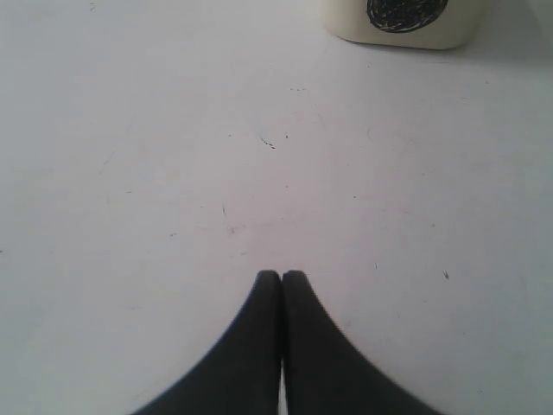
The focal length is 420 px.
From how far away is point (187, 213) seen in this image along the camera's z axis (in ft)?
0.87

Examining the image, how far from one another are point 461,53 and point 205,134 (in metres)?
0.26

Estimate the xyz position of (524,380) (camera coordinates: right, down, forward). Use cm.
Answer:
(12.3, 9.5, 21.2)

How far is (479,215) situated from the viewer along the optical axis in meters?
0.28

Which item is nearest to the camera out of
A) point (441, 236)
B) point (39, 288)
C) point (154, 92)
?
point (39, 288)

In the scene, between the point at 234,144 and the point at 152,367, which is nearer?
the point at 152,367

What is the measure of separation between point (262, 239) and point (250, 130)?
0.10 m

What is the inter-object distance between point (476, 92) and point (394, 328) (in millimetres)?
241

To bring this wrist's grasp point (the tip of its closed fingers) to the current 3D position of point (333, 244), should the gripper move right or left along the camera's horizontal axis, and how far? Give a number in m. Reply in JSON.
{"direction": "right", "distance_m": 0.034}

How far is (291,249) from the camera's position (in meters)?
0.25

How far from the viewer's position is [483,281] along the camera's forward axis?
248mm

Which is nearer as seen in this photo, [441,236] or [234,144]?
[441,236]

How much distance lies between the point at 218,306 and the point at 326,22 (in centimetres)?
29.9

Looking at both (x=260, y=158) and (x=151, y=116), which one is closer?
(x=260, y=158)

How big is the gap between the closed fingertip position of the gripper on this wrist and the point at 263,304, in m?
0.03

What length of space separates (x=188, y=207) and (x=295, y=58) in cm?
19.1

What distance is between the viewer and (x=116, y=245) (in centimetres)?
24.8

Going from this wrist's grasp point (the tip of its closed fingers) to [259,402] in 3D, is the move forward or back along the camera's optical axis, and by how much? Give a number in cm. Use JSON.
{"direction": "back", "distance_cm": 5.9}

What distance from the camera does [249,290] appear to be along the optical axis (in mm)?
234

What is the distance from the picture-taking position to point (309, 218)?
269mm

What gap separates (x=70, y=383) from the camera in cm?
20.0

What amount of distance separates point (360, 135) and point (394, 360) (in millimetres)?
169

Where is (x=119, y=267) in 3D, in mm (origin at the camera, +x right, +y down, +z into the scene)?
(-87, 44, 239)

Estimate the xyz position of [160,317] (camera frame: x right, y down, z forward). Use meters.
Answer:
(-0.059, 0.067, 0.221)

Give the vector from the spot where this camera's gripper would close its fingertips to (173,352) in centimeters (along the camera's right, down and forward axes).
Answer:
(-5.2, 4.9, 9.1)

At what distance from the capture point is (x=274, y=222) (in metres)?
0.27

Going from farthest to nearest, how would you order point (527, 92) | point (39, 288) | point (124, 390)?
point (527, 92)
point (39, 288)
point (124, 390)
